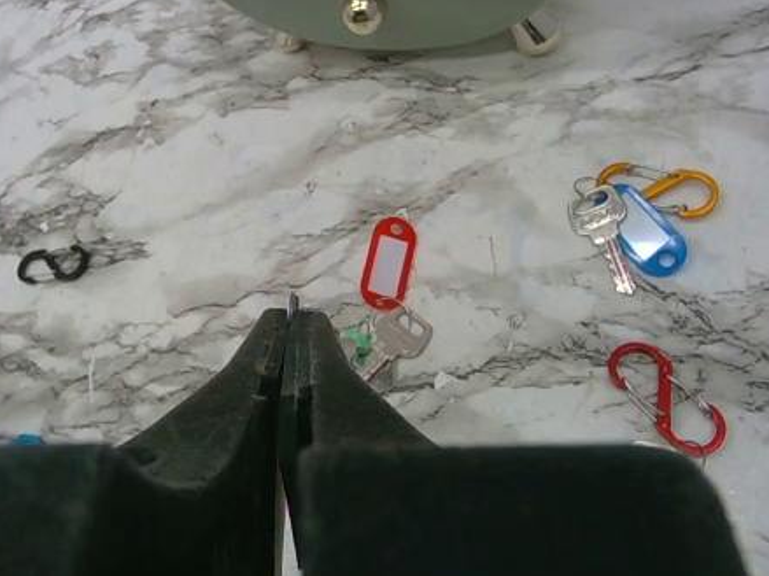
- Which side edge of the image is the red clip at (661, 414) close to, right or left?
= right
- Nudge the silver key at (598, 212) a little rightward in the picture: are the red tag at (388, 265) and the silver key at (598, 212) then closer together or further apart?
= further apart
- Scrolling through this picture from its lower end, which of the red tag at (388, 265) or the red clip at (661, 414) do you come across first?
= the red clip
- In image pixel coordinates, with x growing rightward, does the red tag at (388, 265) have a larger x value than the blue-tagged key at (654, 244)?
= no
